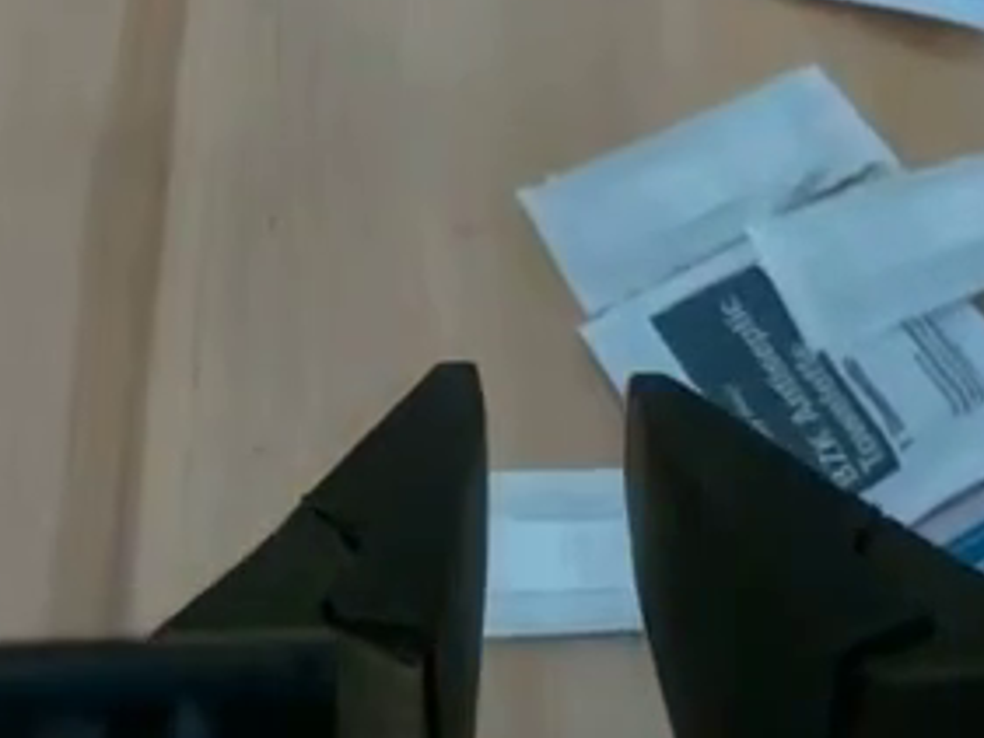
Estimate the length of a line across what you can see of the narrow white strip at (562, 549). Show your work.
Physical span ≈ 2.1 cm
Opposite edges: (562, 470), (562, 634)
Span in pixels = 634 - 470 = 164 px
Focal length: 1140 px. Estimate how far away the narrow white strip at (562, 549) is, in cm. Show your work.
Distance = focal length · physical span / span in pixels = 1140 · 2.1 / 164 = 14.6 cm
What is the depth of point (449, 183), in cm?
17.8
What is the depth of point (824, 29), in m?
0.198
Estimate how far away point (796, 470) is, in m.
0.084
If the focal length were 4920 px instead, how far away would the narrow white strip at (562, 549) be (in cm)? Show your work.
Distance = focal length · physical span / span in pixels = 4920 · 2.1 / 164 = 63.0 cm
